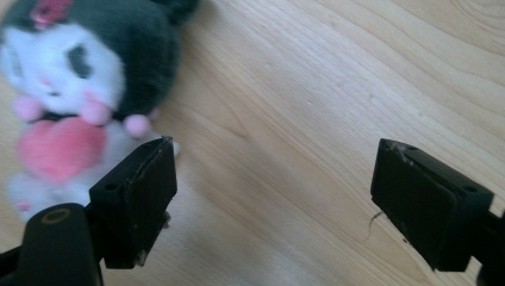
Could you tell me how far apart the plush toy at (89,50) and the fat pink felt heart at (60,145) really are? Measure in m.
That's roughly 0.035m.

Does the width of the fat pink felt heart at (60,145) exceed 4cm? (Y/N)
N

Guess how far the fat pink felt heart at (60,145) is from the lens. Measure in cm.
Maybe 9.1cm.

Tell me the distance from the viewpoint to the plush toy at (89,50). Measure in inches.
About 3.5in from the camera.

